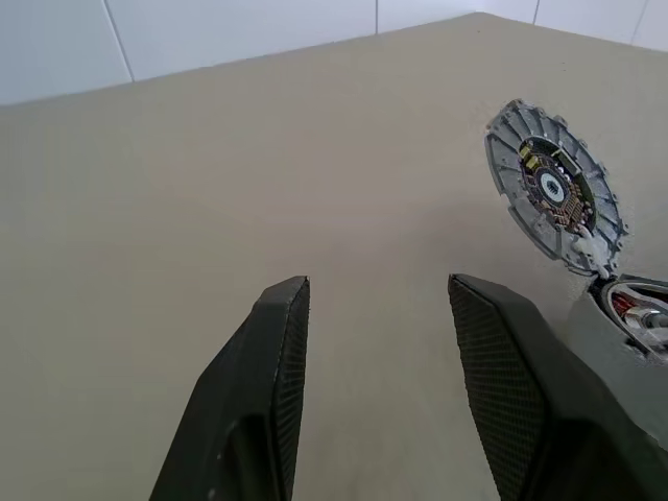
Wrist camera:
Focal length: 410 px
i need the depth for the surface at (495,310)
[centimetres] roughly 7.5 cm
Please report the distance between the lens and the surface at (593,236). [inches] roughly 7.3 in
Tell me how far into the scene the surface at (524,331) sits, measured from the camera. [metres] roughly 0.070 m
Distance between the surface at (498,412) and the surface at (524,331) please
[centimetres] roughly 1.6 cm
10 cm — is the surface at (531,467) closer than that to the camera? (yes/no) yes
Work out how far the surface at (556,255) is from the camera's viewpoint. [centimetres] roughly 18.6 cm
